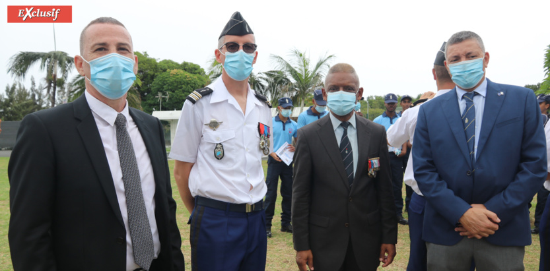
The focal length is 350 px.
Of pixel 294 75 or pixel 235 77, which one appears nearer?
pixel 235 77

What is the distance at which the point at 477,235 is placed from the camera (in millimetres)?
2156

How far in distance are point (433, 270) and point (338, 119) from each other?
1271mm

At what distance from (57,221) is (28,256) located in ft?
0.60

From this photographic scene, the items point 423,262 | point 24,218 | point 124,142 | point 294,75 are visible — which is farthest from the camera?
point 294,75

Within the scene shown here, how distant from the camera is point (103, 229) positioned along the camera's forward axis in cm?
173

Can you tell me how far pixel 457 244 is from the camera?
89.0 inches

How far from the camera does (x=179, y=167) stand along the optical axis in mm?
2625

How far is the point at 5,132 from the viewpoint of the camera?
99.6ft

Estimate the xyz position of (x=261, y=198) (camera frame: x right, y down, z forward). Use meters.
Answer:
(-0.10, 0.46, 2.55)

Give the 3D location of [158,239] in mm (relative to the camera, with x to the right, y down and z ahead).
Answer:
(-691, 616, 2059)

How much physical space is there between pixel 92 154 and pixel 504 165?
2409 millimetres

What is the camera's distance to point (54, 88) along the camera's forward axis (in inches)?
1027

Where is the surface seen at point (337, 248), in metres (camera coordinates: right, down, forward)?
(0.46, 0.83, 2.54)

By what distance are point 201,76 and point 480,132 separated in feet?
166

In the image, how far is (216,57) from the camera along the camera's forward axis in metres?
2.89

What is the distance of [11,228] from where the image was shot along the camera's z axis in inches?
61.9

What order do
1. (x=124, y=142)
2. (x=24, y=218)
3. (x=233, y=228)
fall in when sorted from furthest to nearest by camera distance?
(x=233, y=228), (x=124, y=142), (x=24, y=218)

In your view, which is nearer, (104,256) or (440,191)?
(104,256)

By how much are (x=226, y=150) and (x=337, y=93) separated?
1.01m

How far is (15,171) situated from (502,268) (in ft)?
9.02

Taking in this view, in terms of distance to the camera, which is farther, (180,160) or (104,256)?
(180,160)

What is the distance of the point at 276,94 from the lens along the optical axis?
2186 centimetres
